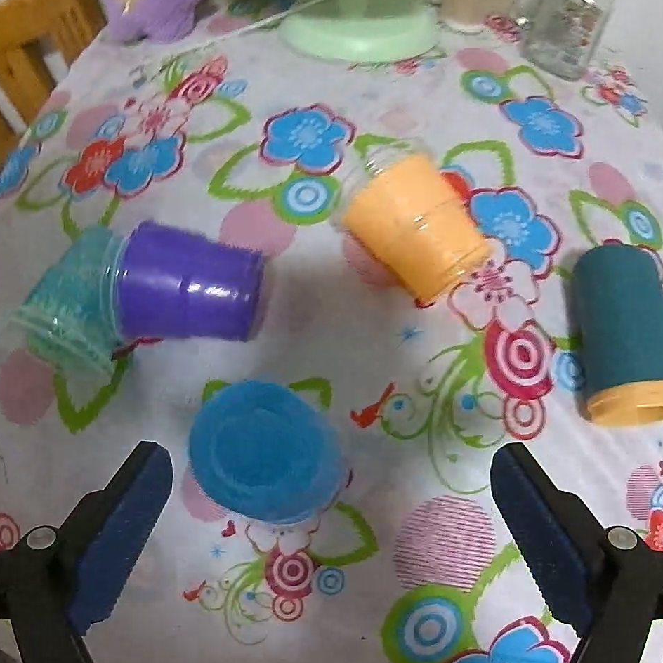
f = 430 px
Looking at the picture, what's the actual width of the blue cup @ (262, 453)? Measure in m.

That'd be about 0.065 meters.

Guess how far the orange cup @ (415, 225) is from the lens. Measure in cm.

It's 22.4 centimeters away.

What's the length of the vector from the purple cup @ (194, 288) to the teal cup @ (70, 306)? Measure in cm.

roughly 7.2 centimeters

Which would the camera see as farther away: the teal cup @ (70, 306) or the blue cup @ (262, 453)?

The teal cup is more distant.

